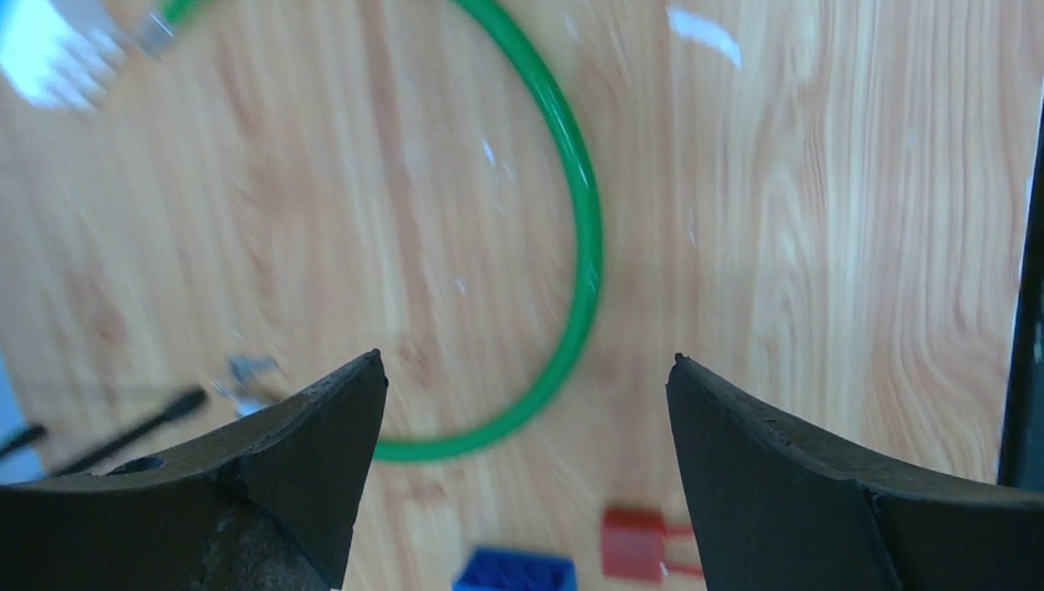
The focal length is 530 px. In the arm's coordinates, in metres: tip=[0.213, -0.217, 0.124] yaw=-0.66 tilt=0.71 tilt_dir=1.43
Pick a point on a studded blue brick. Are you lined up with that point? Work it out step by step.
Studded blue brick: at (501, 569)
Where the gripper would land if lowered straight down: (621, 275)
Error right in the picture ≈ -0.055 m
Error up in the picture ≈ -0.179 m
Picture right, in the arm's axes = (cos(yaw), sin(yaw)) = (cos(-0.66), sin(-0.66)) = (0.790, -0.613)
Picture up, in the arm's axes = (-sin(yaw), cos(yaw)) = (0.613, 0.790)
Move = error right × picture right + error up × picture up = -0.055 × (0.790, -0.613) + (-0.179) × (0.613, 0.790) = (-0.153, -0.108) m
Target = tip + move = (0.213, -0.217) + (-0.153, -0.108) = (0.060, -0.325) m
Distance to move = √((-0.153)² + (-0.108)²) = 0.187 m
Lined up (within 0.02 m)? 0.187 ≥ 0.02, so no
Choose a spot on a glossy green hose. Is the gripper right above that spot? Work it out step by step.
Glossy green hose: at (400, 450)
Where the gripper would land if lowered straight down: (621, 275)
Error right in the picture ≈ -0.125 m
Error up in the picture ≈ -0.121 m
Picture right, in the arm's axes = (cos(yaw), sin(yaw)) = (cos(-0.66), sin(-0.66)) = (0.790, -0.613)
Picture up, in the arm's axes = (-sin(yaw), cos(yaw)) = (0.613, 0.790)
Move = error right × picture right + error up × picture up = -0.125 × (0.790, -0.613) + (-0.121) × (0.613, 0.790) = (-0.173, -0.019) m
Target = tip + move = (0.213, -0.217) + (-0.173, -0.019) = (0.040, -0.236) m
Distance to move = √((-0.173)² + (-0.019)²) = 0.174 m
Lined up (within 0.02 m)? 0.174 ≥ 0.02, so no
